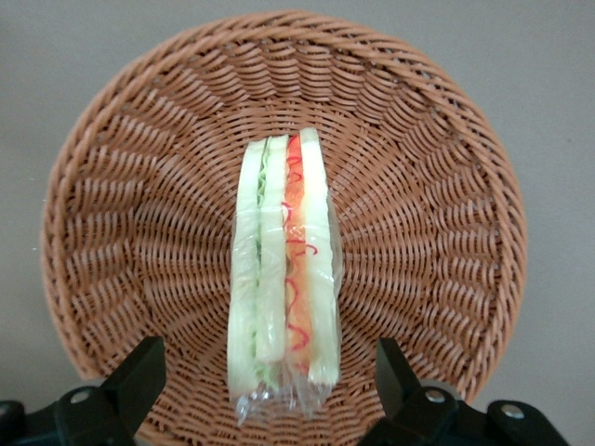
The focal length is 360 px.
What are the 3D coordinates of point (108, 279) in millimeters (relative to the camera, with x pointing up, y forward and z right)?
(-35, 247, -132)

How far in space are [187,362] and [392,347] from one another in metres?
0.189

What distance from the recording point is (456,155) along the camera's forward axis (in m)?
0.214

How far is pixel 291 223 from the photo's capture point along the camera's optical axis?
0.168m

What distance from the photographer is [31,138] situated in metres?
0.263

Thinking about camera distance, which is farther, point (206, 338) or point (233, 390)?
point (206, 338)

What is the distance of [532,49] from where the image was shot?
0.251 meters

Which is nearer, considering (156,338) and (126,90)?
(156,338)

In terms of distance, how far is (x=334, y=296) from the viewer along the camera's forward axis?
0.159 meters

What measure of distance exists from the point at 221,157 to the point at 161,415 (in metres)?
0.181

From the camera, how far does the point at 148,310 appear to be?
267 millimetres

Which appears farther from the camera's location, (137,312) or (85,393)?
(137,312)

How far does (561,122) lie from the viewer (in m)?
0.258

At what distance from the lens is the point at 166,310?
0.874 ft

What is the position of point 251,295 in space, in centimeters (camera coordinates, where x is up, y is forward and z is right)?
(-2.9, 15.8, -2.1)

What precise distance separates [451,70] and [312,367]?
0.733 feet

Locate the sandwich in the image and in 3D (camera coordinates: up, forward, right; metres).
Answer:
[284, 269], at (-0.019, 0.160, -0.007)

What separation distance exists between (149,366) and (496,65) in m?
0.282
